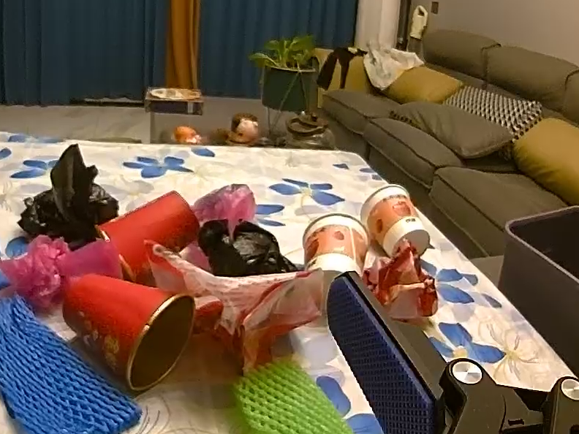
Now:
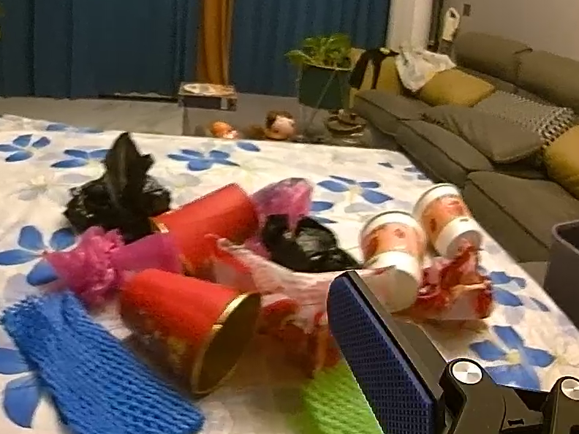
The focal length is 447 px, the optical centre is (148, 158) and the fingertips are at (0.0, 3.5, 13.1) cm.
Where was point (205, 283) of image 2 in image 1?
[140, 287]
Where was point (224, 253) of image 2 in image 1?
[159, 258]
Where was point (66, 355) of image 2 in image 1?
[14, 355]
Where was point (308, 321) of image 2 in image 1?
[232, 322]
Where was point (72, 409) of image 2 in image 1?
[18, 404]
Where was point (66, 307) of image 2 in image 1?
[15, 311]
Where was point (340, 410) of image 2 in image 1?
[269, 405]
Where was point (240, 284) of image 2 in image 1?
[175, 287]
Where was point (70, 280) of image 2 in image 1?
[19, 285]
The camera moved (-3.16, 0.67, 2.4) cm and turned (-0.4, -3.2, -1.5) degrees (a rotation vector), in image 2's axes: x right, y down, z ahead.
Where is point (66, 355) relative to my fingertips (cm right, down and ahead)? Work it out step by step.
In image 1: (14, 355)
Lens distortion: too large to triangulate
Depth ≈ 29.9 cm
Right of the camera ≈ -6.0 cm
Down from the camera ≈ 14.4 cm
Offset = (right, down, depth) - fingertips = (-6.0, 14.4, 29.9) - (0.0, 3.5, 13.1) = (-6.0, 10.9, 16.8) cm
Between the fingers? no
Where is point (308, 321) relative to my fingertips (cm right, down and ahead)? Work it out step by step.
In image 1: (232, 322)
Lens distortion: too large to triangulate
Depth ≈ 25.3 cm
Right of the camera ≈ 10.0 cm
Down from the camera ≈ 10.2 cm
Offset = (right, down, depth) - fingertips = (10.0, 10.2, 25.3) - (0.0, 3.5, 13.1) = (10.0, 6.7, 12.2) cm
Between the fingers? no
